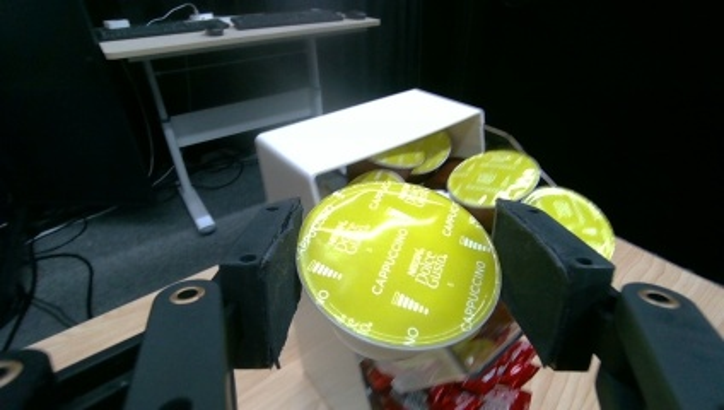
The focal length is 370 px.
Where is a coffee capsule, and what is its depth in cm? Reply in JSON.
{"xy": [397, 263], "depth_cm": 8.8}
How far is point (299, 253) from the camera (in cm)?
8.9
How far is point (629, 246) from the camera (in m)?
0.51
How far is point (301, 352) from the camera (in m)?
0.34
